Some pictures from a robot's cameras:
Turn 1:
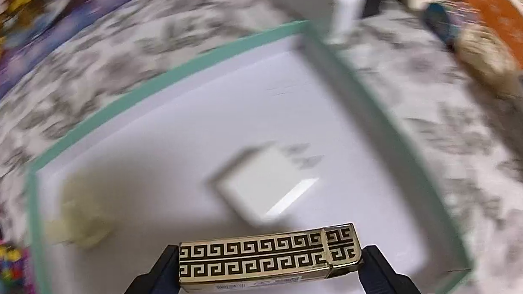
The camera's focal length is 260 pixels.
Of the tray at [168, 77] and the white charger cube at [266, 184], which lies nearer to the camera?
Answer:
the white charger cube
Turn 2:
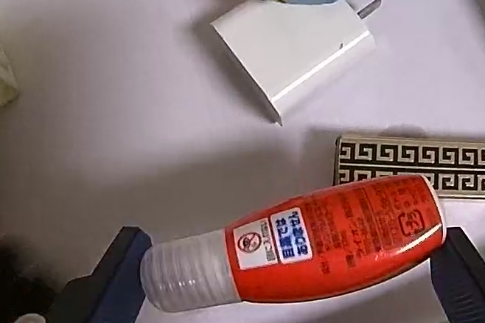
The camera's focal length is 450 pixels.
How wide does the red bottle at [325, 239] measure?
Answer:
0.025 m
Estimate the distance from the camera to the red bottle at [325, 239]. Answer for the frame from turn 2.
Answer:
0.102 m
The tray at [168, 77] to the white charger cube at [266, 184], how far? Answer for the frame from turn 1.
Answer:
0.124 m
